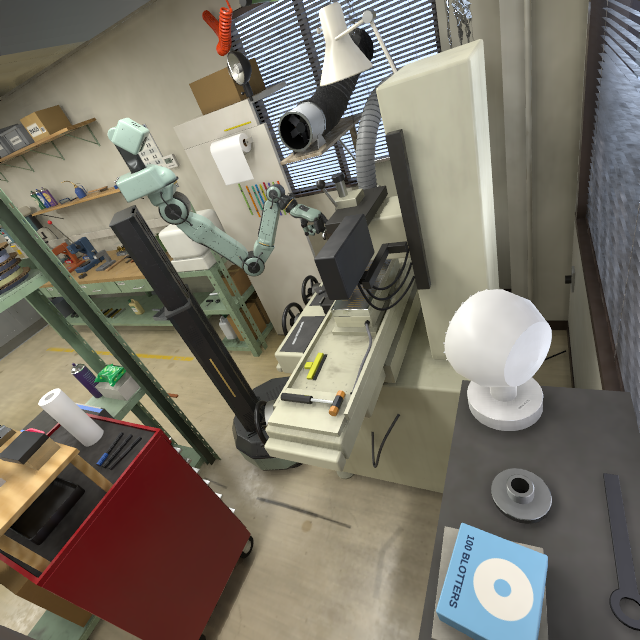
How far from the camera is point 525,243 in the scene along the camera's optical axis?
209.1cm

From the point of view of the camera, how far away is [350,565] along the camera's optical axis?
5.519 feet

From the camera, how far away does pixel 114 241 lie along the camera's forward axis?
4.13m

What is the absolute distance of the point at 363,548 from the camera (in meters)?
1.72

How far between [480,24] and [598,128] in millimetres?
999

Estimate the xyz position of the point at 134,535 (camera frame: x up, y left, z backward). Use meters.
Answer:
(-0.733, 0.631, -1.281)

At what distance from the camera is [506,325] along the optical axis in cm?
55.0

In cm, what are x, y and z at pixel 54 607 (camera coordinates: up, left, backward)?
(-126.2, 116.6, -165.3)

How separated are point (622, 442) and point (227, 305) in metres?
2.58

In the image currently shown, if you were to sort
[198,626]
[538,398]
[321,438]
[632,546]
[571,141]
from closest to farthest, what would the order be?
[632,546]
[538,398]
[321,438]
[198,626]
[571,141]

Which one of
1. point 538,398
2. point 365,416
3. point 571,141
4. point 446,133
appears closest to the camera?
point 538,398

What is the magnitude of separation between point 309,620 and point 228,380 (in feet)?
3.58

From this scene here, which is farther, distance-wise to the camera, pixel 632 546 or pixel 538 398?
pixel 538 398

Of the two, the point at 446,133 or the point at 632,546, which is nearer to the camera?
the point at 632,546

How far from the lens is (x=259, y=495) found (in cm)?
211.2

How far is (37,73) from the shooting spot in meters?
3.06

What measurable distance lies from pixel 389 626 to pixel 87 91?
3989 millimetres

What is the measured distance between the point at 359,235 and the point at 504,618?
824mm

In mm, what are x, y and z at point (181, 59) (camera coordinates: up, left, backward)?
(1755, 933, -2537)

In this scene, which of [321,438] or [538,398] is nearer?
[538,398]

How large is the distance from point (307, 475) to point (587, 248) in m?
1.71

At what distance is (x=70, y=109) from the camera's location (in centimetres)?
317.9

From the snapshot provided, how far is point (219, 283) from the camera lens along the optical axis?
2.76 m
